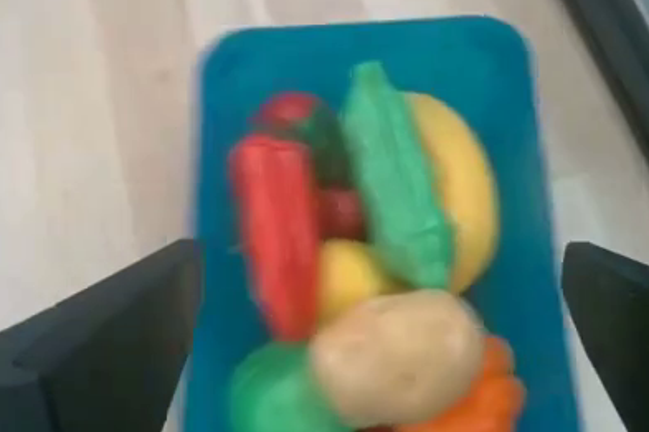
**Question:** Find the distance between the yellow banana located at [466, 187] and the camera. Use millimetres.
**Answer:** 213 mm.

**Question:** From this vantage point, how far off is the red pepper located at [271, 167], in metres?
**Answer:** 0.193 m.

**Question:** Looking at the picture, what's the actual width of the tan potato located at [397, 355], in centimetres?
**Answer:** 5.5 cm.

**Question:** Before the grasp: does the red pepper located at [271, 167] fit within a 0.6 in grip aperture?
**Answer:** No.

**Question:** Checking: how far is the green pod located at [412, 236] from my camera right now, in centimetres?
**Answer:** 19.5 cm.

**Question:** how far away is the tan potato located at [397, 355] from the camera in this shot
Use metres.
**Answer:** 0.165 m.

